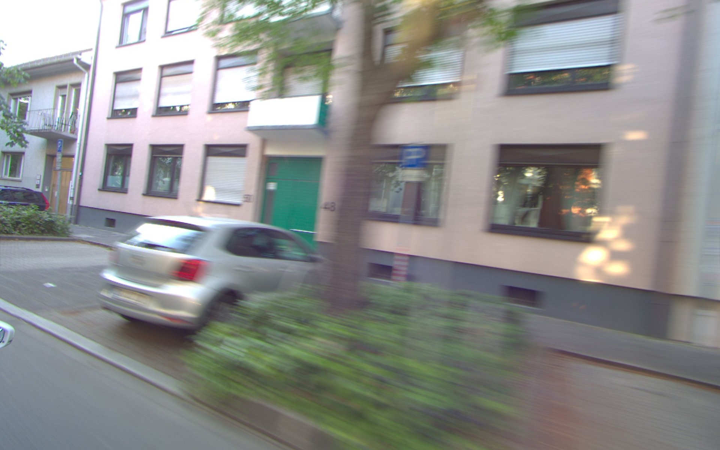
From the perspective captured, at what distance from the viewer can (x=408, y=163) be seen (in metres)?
6.82

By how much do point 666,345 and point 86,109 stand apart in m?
21.9

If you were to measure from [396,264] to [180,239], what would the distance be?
605 cm

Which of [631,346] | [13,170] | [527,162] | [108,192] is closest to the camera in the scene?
[631,346]

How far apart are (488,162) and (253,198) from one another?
23.5 feet

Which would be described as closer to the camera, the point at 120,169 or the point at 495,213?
the point at 495,213

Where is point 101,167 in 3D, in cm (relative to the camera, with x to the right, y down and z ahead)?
(-1129, -283, 1602)

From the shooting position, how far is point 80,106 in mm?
17307

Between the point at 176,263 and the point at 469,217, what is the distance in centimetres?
646

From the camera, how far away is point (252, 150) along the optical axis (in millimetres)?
11882

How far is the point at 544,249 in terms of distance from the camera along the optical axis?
7846mm

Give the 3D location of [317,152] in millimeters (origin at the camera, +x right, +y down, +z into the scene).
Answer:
(-1310, -2345, 10853)

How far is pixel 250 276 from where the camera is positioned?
468 centimetres

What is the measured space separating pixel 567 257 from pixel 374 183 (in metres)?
6.12

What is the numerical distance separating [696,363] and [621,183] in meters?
3.30

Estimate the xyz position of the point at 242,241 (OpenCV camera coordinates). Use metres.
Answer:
(-1.54, 0.08, 4.80)

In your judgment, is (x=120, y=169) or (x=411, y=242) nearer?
(x=411, y=242)

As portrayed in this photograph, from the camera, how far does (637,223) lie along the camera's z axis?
281 inches

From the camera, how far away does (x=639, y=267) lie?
7080 millimetres

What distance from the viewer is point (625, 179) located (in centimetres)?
722

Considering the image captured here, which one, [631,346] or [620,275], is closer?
[631,346]

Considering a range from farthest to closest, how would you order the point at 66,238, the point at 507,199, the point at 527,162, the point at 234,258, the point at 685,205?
1. the point at 66,238
2. the point at 507,199
3. the point at 527,162
4. the point at 685,205
5. the point at 234,258

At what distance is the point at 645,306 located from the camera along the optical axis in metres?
7.01
